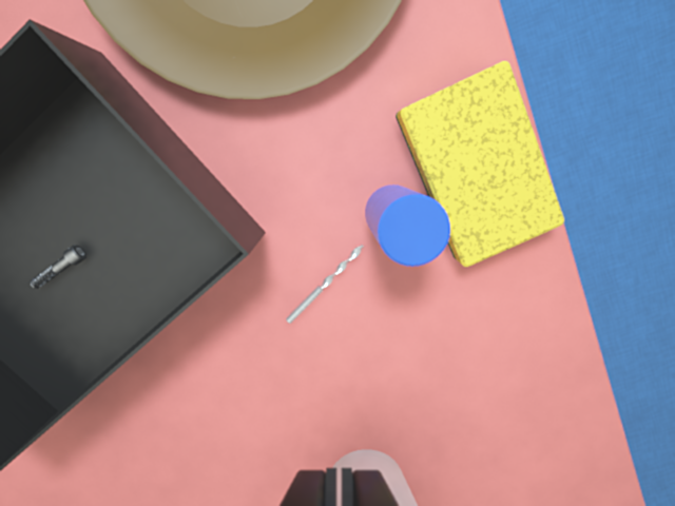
What is the distance between the camera and the cylinder at pixel (407, 225) in centimetres? Answer in a sentence.
It's 24.2 centimetres away.
What is the distance between the camera and the sponge at pixel (482, 163) in centimetres? Answer in a sentence.
It's 29.6 centimetres away.
What is the distance between the camera and the spot at (71, 286) in centimetres? Answer in a sentence.
It's 32.9 centimetres away.
What is the distance between the camera and the spot at (471, 286) in centimetres? Answer in a sentence.
It's 34.0 centimetres away.
What is the distance between the camera and the bin at pixel (100, 212) in centimetres? Answer in a sentence.
It's 31.8 centimetres away.
What is the distance between the camera and the bolt at pixel (69, 259) in centimetres? Answer in a sentence.
It's 31.2 centimetres away.
